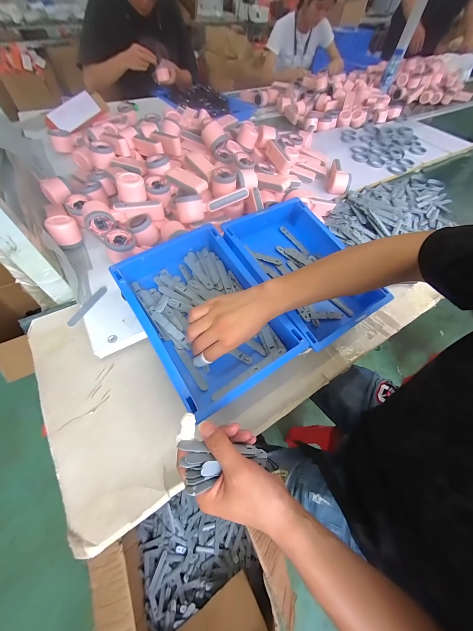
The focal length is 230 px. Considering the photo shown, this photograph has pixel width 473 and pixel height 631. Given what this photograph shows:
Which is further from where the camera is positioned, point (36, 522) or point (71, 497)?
point (36, 522)

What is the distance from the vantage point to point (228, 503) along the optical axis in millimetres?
235

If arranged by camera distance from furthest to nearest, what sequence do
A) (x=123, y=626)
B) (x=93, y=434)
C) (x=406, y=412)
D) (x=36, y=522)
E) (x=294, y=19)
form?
(x=294, y=19) → (x=36, y=522) → (x=123, y=626) → (x=93, y=434) → (x=406, y=412)

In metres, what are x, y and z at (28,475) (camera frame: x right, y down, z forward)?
(-0.887, 0.681, 0.986)

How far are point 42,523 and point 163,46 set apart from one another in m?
2.23

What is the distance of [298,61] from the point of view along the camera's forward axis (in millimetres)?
1558

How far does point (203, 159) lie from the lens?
1.928 ft

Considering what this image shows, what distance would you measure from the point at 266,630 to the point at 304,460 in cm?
48.9

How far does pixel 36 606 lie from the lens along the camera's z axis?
0.77 m

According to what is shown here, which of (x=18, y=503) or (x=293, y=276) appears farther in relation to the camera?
(x=18, y=503)

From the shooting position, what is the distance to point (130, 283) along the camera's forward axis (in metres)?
0.46

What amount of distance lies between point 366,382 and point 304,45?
2.12 metres

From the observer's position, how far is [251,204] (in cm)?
59.0

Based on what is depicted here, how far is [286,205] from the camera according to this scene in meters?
0.53

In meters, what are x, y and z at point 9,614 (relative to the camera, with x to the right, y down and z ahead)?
(-0.726, 0.956, 0.738)

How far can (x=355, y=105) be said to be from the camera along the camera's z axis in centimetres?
100.9

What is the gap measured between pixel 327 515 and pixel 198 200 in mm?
701

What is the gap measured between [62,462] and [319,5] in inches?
90.33

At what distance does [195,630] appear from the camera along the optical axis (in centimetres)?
59.8

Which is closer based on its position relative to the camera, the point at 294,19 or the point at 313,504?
the point at 313,504

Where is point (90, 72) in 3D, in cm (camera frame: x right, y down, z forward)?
(-66.3, -110.4, 105.2)

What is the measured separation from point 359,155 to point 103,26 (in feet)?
4.07

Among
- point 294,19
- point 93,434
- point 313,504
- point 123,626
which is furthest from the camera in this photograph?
point 294,19
